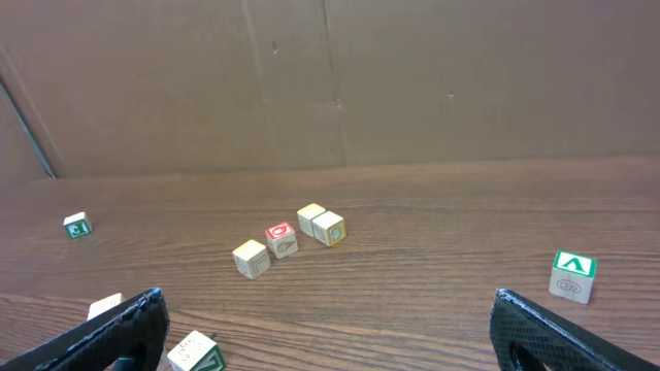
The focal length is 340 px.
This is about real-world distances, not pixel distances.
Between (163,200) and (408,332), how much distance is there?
20.81 inches

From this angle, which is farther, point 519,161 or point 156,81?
point 156,81

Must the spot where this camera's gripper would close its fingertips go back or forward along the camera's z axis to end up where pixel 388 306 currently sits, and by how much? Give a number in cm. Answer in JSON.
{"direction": "forward", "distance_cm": 23.5}

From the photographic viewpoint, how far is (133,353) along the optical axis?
0.081m

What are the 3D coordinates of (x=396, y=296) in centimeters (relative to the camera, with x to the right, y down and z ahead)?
(7.1, 11.4, 34.0)

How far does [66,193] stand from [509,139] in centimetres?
93.1

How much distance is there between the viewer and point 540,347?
73 mm

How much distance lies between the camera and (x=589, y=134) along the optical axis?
521mm

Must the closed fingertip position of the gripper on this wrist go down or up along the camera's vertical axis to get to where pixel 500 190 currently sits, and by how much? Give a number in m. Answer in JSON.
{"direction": "up", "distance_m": 0.026}

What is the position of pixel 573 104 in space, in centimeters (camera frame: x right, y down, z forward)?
(37.8, -12.2, 50.8)

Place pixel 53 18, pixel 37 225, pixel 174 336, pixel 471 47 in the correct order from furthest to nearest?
pixel 53 18, pixel 37 225, pixel 471 47, pixel 174 336

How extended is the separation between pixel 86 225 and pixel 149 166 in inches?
10.15

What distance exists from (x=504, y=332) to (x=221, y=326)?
313 millimetres

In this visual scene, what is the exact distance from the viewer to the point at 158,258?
465mm

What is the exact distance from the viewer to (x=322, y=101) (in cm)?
60.9

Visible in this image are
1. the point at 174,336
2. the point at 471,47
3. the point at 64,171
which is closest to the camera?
the point at 174,336

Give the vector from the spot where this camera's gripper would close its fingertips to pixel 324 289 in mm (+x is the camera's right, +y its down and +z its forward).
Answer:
(-3, 80, 270)

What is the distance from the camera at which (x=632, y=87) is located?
1.576ft

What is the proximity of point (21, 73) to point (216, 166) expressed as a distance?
505 millimetres

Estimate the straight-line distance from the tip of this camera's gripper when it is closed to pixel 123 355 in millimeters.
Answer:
51

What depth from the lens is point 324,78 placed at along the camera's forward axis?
590mm

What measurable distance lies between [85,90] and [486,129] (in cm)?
83.1

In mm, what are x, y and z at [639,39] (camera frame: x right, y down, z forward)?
(429, -198, 456)

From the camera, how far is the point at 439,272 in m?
0.359

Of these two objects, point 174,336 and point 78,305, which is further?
point 78,305

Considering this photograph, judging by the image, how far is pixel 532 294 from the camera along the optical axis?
12.42 inches

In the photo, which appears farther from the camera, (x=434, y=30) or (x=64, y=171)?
(x=64, y=171)
